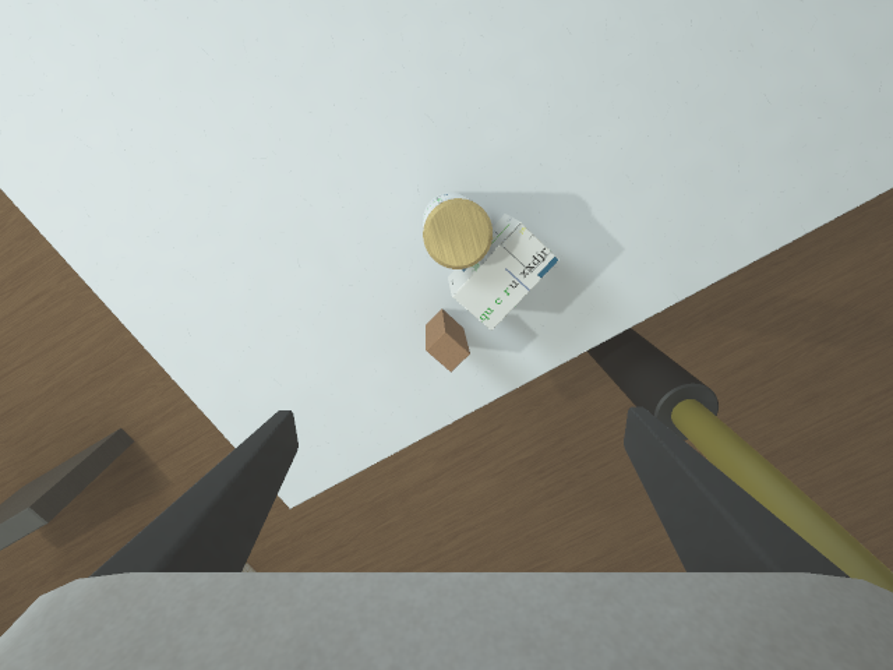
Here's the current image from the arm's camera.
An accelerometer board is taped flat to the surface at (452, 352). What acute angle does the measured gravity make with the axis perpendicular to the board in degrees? 1 degree
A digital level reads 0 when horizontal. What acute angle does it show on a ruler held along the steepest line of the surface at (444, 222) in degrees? 0 degrees
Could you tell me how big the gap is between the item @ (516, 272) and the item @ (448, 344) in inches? 1.3 in
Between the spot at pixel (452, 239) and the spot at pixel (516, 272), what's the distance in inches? 3.4 in
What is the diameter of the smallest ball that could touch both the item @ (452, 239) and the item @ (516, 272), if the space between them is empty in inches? 0.4 in
